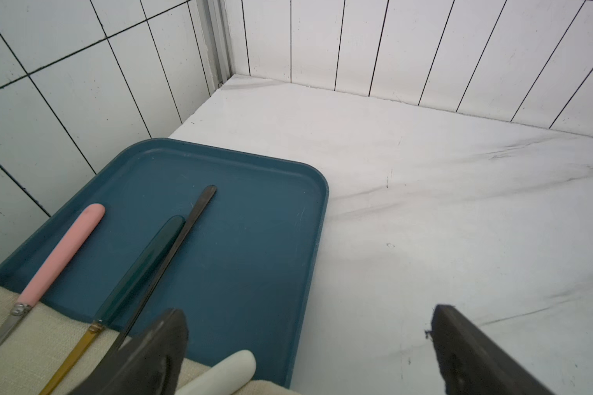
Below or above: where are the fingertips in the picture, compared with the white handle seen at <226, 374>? In the picture, the fingertips are above the white handle seen at <226, 374>.
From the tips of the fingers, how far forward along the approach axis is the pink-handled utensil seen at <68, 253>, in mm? Still 95 mm.
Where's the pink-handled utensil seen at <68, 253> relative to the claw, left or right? My answer: left.
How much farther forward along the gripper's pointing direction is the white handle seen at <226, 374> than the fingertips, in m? 0.027 m ahead.
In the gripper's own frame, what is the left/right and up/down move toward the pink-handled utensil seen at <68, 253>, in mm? Go 184 mm to the left and 64 mm down.
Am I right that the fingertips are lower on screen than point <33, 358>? No.
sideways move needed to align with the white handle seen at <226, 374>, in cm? 4.4 cm to the left, roughly.
